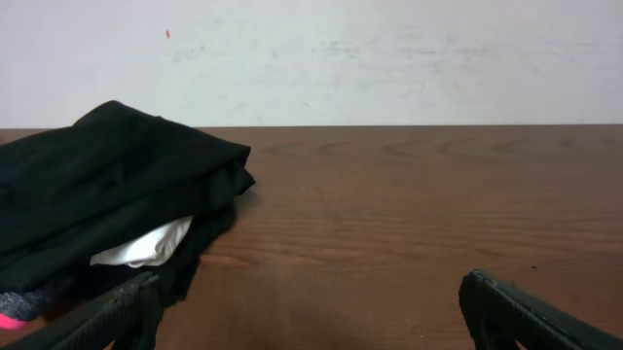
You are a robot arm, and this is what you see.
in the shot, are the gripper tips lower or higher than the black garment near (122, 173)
Lower.
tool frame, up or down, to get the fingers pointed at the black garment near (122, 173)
down
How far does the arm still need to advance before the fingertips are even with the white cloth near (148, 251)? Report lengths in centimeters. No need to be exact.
12
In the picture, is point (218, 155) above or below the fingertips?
Above.
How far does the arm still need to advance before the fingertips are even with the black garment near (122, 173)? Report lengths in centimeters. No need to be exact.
18
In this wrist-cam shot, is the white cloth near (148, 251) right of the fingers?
No.
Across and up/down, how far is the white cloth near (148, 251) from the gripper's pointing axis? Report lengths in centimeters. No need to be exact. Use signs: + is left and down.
[13, 9]
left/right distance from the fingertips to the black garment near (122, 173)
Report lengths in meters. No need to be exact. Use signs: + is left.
0.17
